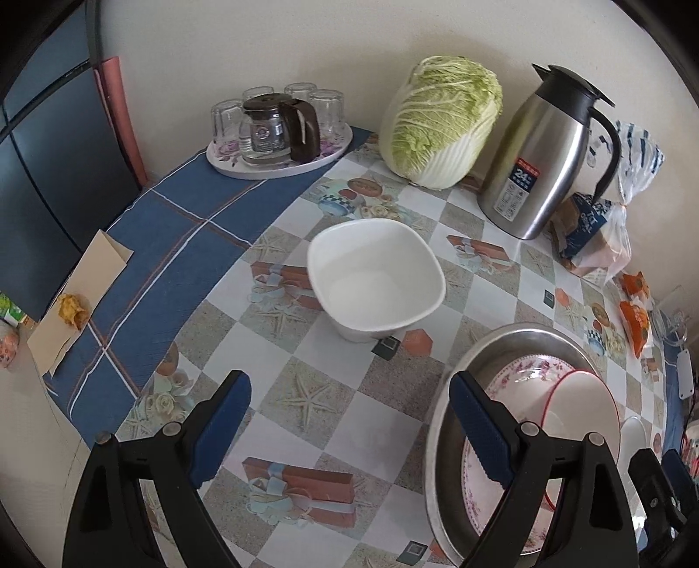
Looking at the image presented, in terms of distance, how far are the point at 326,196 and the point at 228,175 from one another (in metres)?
0.172

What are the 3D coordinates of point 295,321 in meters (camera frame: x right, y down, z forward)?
(-0.051, 0.020, 0.251)

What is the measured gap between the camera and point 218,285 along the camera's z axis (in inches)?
10.33

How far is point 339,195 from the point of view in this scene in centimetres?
34.6

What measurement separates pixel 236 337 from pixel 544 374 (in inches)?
11.53

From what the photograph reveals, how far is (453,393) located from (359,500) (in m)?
0.143

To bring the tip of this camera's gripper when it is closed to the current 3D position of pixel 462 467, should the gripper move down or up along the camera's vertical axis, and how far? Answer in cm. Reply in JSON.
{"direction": "down", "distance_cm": 7.5}

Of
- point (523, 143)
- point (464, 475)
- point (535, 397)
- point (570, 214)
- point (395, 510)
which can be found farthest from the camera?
point (570, 214)

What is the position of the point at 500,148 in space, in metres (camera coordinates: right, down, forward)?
(0.216, -0.216, 0.292)

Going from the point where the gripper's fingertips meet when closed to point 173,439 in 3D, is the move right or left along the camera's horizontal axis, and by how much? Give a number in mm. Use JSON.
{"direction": "left", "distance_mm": 54}

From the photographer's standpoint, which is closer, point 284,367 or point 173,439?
point 173,439

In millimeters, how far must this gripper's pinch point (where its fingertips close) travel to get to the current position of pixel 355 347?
112

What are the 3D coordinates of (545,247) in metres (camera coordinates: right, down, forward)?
(0.314, -0.084, 0.339)

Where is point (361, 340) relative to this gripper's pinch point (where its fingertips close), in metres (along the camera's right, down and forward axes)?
(0.011, 0.001, 0.106)

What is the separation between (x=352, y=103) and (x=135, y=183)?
45.69 inches

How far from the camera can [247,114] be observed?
0.307 meters

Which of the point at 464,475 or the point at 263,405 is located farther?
the point at 263,405

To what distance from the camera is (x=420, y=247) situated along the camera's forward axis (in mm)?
233

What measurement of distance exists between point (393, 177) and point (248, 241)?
239mm

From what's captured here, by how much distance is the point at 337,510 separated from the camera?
0.166m

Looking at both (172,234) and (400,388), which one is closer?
(400,388)

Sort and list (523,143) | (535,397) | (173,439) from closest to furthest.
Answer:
(173,439), (535,397), (523,143)

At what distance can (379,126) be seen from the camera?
17.71 inches

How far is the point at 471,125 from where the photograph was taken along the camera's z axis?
0.807 feet

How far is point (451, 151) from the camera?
28.5cm

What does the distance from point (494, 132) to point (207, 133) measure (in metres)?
0.798

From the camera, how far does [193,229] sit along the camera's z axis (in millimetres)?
302
